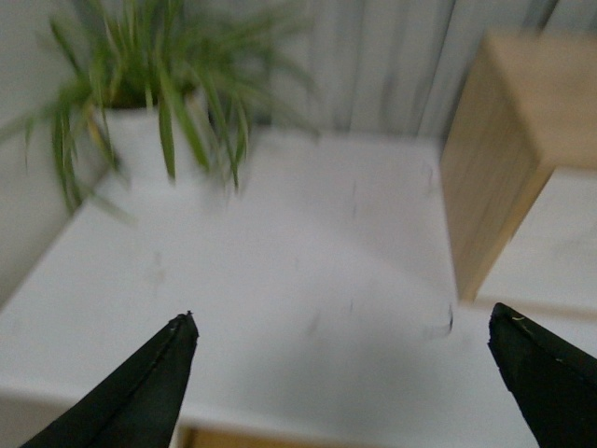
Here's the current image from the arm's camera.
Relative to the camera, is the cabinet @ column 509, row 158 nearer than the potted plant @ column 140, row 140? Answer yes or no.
Yes.
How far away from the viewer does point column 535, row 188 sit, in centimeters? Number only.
28.8
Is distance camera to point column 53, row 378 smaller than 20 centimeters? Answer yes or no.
No.
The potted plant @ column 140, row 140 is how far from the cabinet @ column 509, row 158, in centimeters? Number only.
42.3
